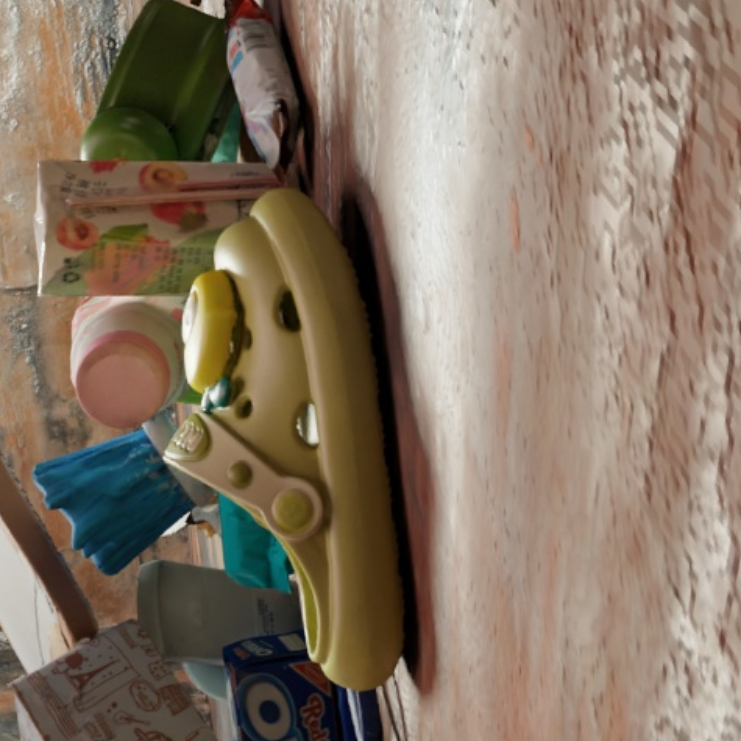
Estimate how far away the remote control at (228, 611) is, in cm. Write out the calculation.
Edges: (136, 609), (300, 615)
True size across the view ≈ 9.7 cm
Apparent size = √((300 − 136)² + (615 − 609)²) = 164 px
Focal length ≈ 1430 px
Distance from the camera = focal length × true size ÷ apparent size = 1430 × 9.7 ÷ 164 = 84.6 cm
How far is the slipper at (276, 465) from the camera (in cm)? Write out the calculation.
Edges: (279, 186), (339, 687)
True size across the view ≈ 18.7 cm
Apparent size = √((339 − 279)² + (687 − 186)²) = 505 px
Distance from the camera = focal length × true size ÷ apparent size = 1430 × 18.7 ÷ 505 = 53.0 cm
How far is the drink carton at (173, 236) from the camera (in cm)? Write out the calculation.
Edges: (37, 181), (280, 182)
True size across the view ≈ 11.1 cm
Apparent size = √((280 − 37)² + (182 − 181)²) = 243 px
Distance from the camera = focal length × true size ÷ apparent size = 1430 × 11.1 ÷ 243 = 65.3 cm
